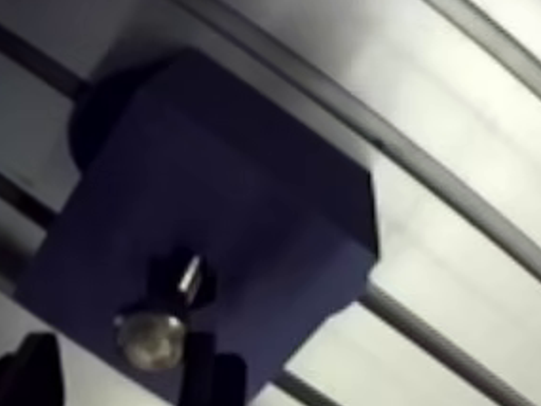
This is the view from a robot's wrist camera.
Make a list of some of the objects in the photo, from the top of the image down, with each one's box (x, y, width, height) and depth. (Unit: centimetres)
- dark blue block: [17, 51, 361, 349]; 17.9 cm
- metal bolt: [177, 254, 26, 51]; 18.9 cm

